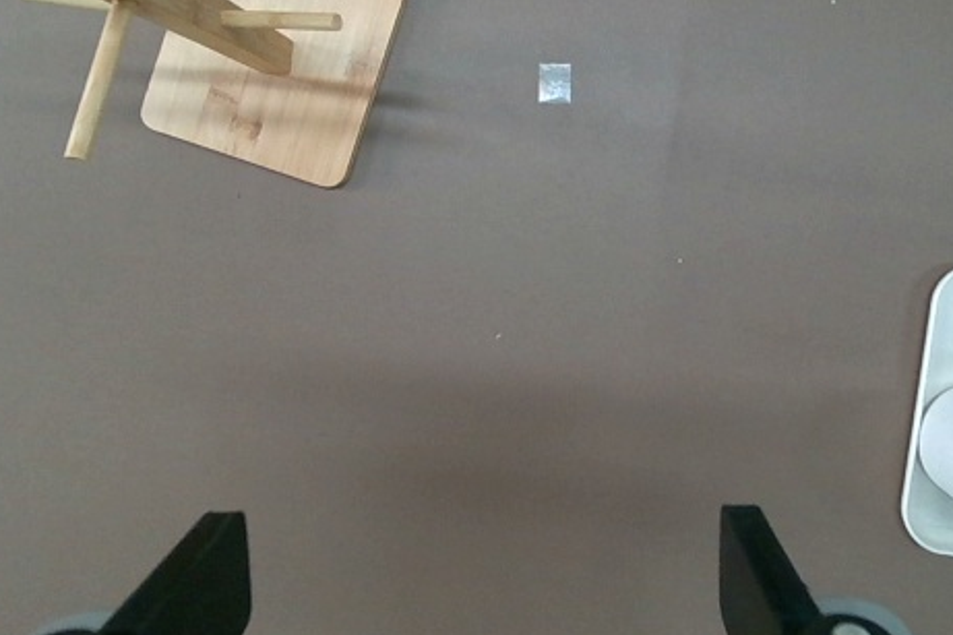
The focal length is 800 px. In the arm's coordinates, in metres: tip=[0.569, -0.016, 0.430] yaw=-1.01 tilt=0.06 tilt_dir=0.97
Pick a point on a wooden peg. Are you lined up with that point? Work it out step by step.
Wooden peg: at (123, 9)
Spot straight below the gripper: (541, 287)
Offset right in the image ≈ -0.190 m
Offset up in the image ≈ 0.162 m
Image right, in the arm's axes = (cos(yaw), sin(yaw)) = (cos(-1.01), sin(-1.01)) = (0.532, -0.847)
Image up, in the arm's axes = (-sin(yaw), cos(yaw)) = (0.847, 0.532)
Move = offset right * image right + offset up * image up = -0.190 * (0.532, -0.847) + 0.162 * (0.847, 0.532) = (0.036, 0.247) m
New position = tip + move = (0.569, -0.016) + (0.036, 0.247) = (0.605, 0.231) m
Distance to move = sqrt(0.036^2 + 0.247^2) = 0.250 m
Lined up (within 0.02 m)? 0.250 >= 0.02, so no
